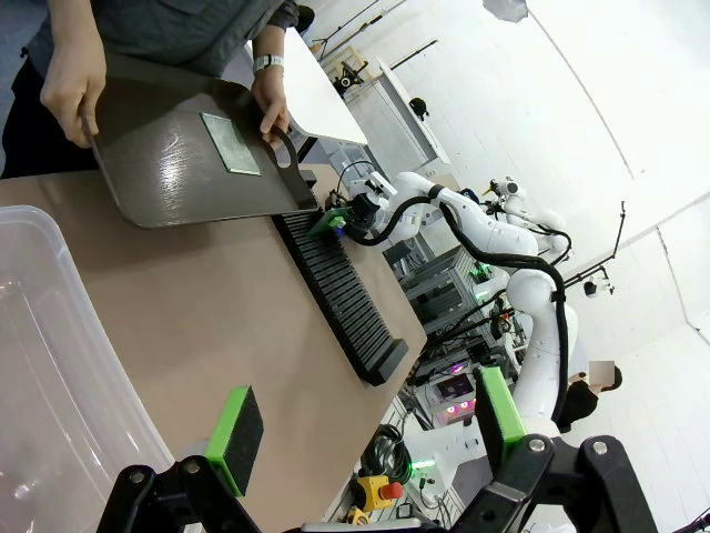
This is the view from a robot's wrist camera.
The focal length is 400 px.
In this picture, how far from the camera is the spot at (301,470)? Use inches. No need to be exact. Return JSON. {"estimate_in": 21}
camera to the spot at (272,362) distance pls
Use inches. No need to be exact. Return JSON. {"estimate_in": 24}
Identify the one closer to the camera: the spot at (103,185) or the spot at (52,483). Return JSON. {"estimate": "spot at (52,483)"}
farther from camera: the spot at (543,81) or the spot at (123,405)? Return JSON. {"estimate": "spot at (543,81)"}
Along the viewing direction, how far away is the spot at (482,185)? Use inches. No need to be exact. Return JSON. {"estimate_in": 159}
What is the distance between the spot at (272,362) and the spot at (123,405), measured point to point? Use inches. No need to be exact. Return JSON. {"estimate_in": 13}
